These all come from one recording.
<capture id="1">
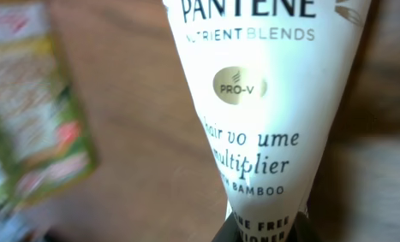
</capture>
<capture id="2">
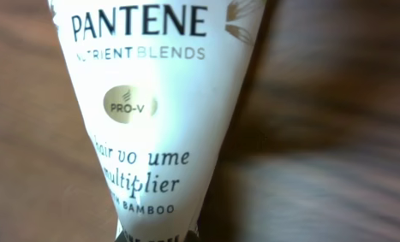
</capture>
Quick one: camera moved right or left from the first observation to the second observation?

right

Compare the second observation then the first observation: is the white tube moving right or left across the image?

right

